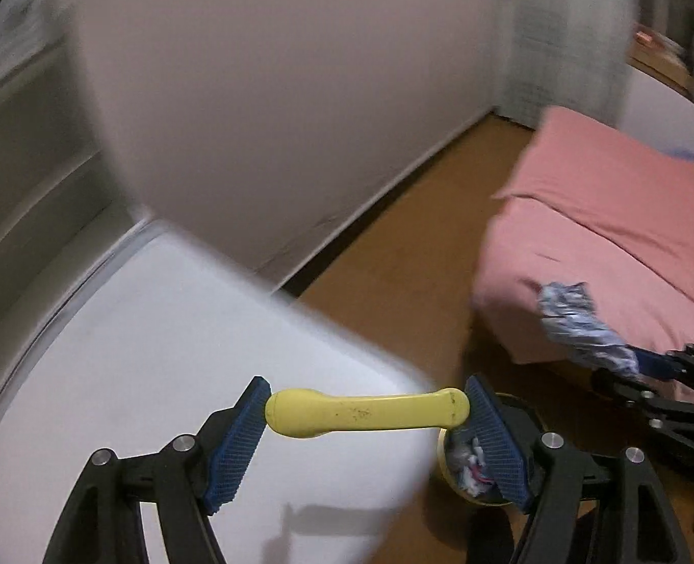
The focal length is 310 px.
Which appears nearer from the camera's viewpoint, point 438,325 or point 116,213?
point 116,213

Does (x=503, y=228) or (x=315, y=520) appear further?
(x=503, y=228)

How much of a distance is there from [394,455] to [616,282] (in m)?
0.693

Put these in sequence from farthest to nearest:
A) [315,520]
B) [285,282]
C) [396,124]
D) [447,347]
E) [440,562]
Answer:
1. [396,124]
2. [285,282]
3. [447,347]
4. [440,562]
5. [315,520]

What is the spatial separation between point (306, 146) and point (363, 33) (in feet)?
1.403

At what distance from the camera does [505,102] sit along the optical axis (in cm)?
210.6

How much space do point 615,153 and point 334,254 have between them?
141.4 centimetres

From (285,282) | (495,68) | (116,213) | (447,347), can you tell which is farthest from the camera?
(495,68)

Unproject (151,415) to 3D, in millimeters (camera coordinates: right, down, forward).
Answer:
(-149, 97, 186)

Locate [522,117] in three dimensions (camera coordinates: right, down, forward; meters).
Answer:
(1.460, -1.437, 2.097)

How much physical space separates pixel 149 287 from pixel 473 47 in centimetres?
206.8

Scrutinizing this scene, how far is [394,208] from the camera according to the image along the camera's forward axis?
138.6cm

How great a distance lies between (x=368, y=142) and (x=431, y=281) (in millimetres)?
557

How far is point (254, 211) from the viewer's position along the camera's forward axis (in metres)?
0.791

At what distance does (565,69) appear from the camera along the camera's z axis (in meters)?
1.557

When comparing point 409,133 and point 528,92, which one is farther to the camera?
point 528,92

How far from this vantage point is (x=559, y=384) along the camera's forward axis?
78.0 cm

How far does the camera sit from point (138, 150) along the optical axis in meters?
0.449

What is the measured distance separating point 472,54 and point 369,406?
211.1 centimetres

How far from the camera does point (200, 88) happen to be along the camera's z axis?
1.607 feet

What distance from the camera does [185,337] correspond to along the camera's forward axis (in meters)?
0.230

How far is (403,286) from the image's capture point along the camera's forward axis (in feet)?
3.559

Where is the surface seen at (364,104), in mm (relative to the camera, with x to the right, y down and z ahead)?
(52, -603, 941)
